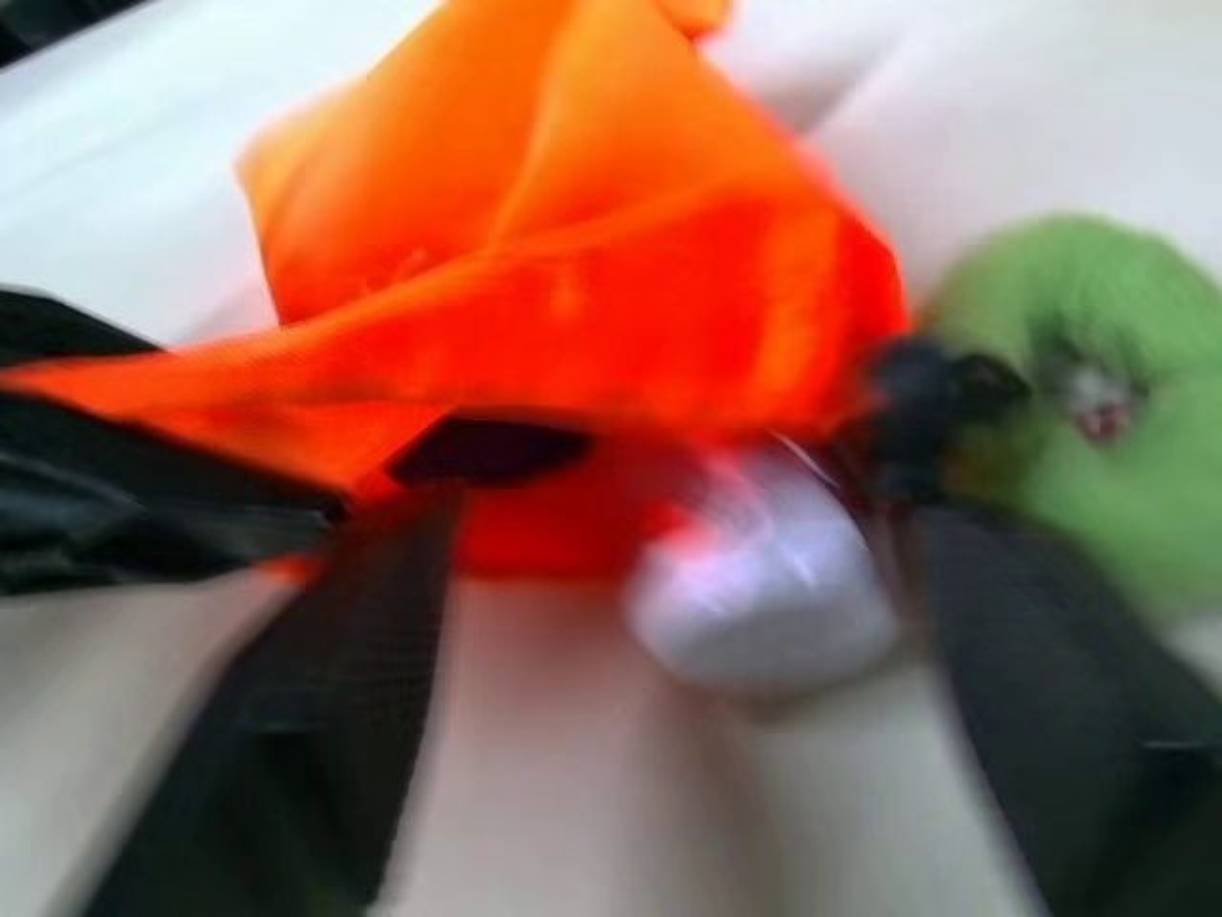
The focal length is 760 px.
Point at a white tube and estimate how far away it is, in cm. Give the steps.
Pixel: (764, 583)
Edge pixels: (664, 664), (852, 521)
Span in the image = sqrt((852 - 664)^2 + (664 - 521)^2) = 236 px
Actual span: about 3.2 cm
Depth = focal length * actual span / span in the image = 760 * 3.2 / 236 = 10.3 cm
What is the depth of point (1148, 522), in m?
0.090
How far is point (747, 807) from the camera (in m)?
0.099
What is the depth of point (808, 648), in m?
0.101
